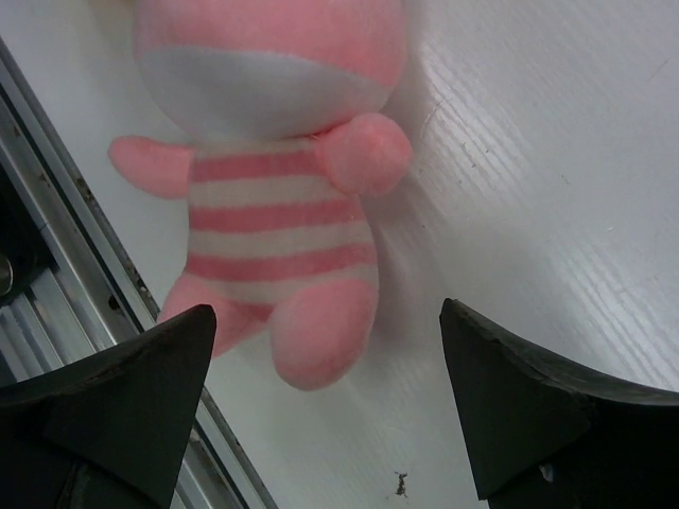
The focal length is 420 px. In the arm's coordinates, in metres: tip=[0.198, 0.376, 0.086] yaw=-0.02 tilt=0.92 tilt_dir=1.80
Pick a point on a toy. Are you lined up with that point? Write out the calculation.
Toy: pixel (279, 85)
Spot straight below the gripper: (326, 311)
Offset right in the picture ≈ -0.007 m
Offset up in the picture ≈ 0.074 m
Picture right, in the arm's axes = (cos(yaw), sin(yaw)) = (cos(-0.02), sin(-0.02)) = (1.000, -0.020)
Picture up, in the arm's axes = (-sin(yaw), cos(yaw)) = (0.020, 1.000)
Move = offset right · picture right + offset up · picture up = -0.007 · (1.000, -0.020) + 0.074 · (0.020, 1.000) = (-0.006, 0.074) m
New position = tip + move = (0.198, 0.376) + (-0.006, 0.074) = (0.192, 0.450) m
Length of the move = √((-0.006)² + 0.074²) = 0.074 m
Lined up (within 0.02 m)? 0.074 ≥ 0.02, so no
